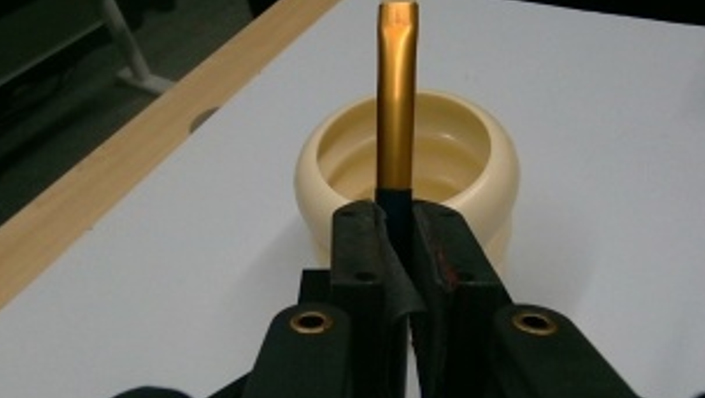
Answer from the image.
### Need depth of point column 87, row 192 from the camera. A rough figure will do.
Approximately 0.42 m.

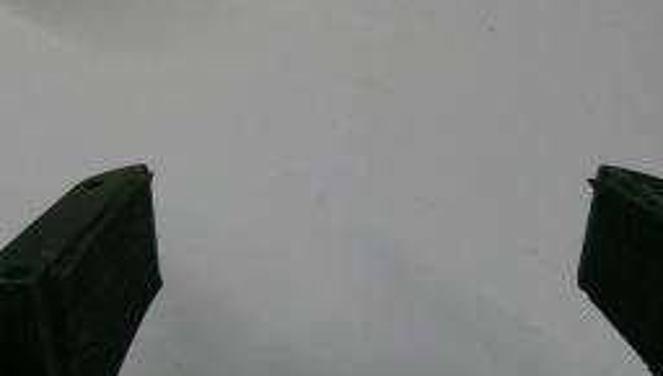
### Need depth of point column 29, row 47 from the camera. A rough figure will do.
Approximately 0.21 m.

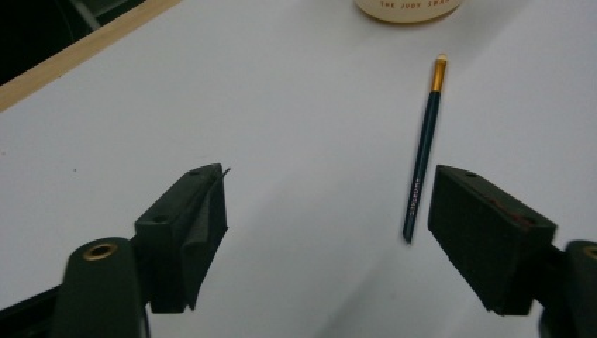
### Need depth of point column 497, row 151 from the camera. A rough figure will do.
Approximately 0.18 m.

